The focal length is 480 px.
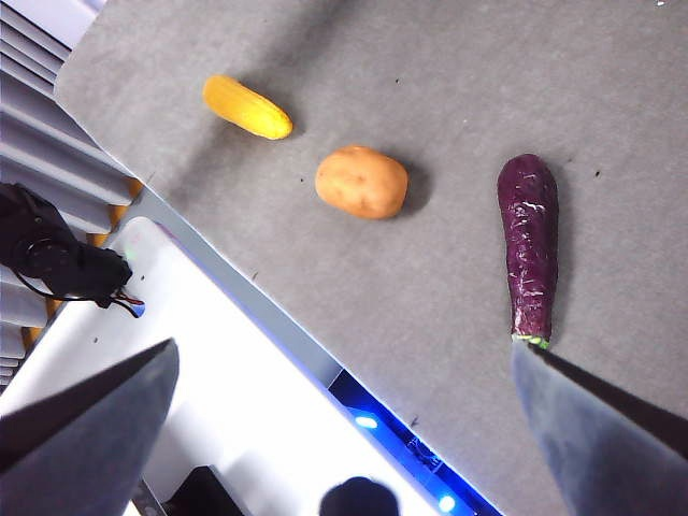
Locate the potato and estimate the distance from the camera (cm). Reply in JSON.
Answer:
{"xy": [362, 181], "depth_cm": 41.9}

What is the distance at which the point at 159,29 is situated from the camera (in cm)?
69.3

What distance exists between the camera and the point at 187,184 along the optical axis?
58.4 cm

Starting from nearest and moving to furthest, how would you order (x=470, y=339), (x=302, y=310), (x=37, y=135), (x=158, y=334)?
(x=470, y=339) → (x=302, y=310) → (x=158, y=334) → (x=37, y=135)

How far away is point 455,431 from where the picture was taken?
38.4 centimetres

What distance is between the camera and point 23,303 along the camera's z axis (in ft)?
5.318

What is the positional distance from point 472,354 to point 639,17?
0.318 metres

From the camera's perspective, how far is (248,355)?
0.484 m

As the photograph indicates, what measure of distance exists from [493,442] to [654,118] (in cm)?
28.3

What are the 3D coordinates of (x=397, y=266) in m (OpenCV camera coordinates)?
(0.041, 0.009, 0.444)

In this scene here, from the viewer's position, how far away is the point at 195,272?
540 mm

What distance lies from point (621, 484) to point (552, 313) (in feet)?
1.003

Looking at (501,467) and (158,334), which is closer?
(501,467)

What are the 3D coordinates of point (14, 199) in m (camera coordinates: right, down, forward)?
(-0.321, -0.054, 0.461)

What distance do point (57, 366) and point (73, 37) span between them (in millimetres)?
996

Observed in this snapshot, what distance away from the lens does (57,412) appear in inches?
3.44

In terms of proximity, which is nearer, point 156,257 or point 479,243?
point 479,243

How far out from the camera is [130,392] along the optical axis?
0.102m

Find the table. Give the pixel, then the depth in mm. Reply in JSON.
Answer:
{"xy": [430, 65], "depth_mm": 486}
